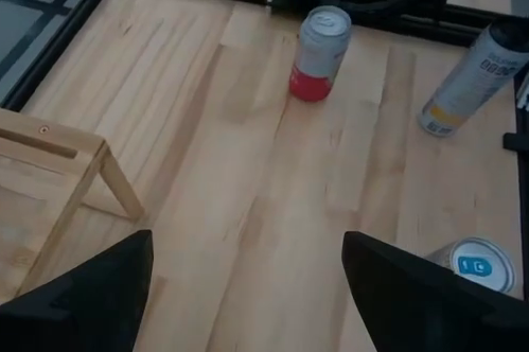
A tight bounding box around the Spindrift can located at (500, 53) must grow to also include the red-and-white can located at (325, 27). Which side edge has to be pushed outward, the right or left one?

Left

Between the red-and-white can located at (325, 27) and the Spindrift can located at (500, 53), which has the larger pixel column number, counting from the image's left edge: the red-and-white can located at (325, 27) or the Spindrift can located at (500, 53)?

The Spindrift can

